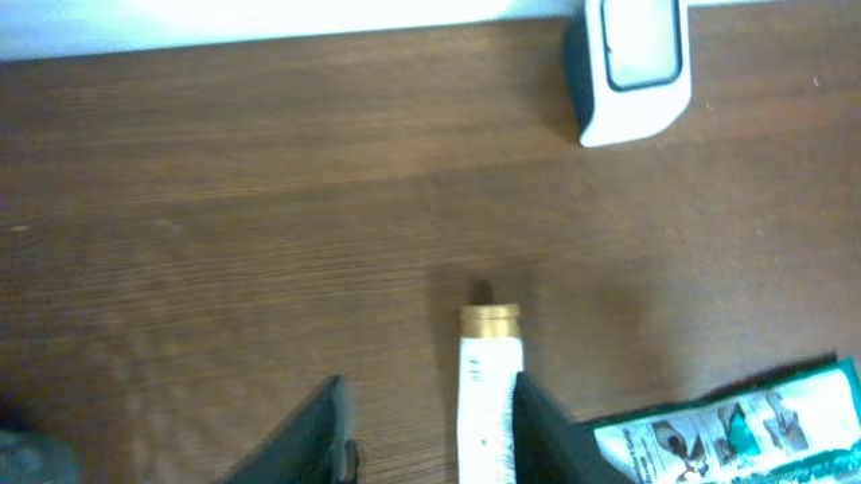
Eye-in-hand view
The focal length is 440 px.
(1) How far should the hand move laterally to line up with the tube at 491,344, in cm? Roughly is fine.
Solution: 5 to the right
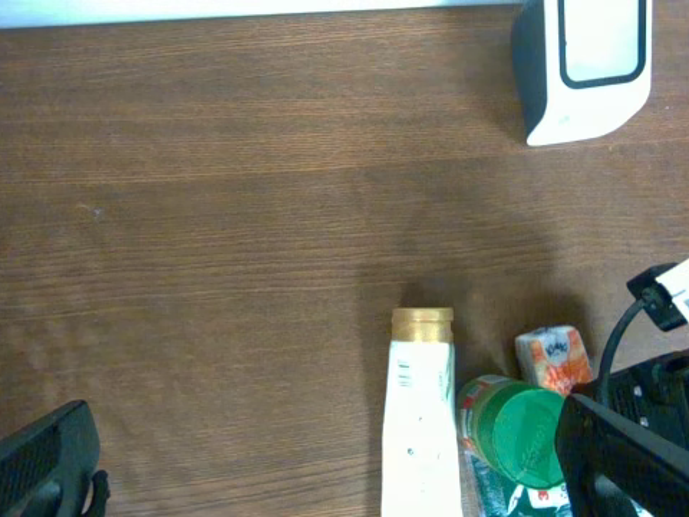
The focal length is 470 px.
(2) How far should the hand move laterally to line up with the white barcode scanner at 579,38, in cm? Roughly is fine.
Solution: 19 to the right
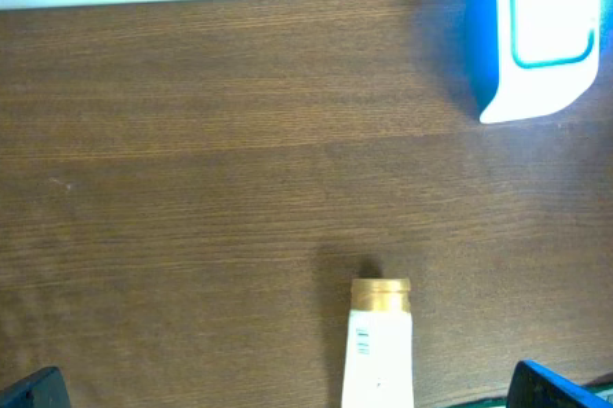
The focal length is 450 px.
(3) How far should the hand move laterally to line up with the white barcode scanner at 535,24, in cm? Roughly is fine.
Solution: 20 to the right
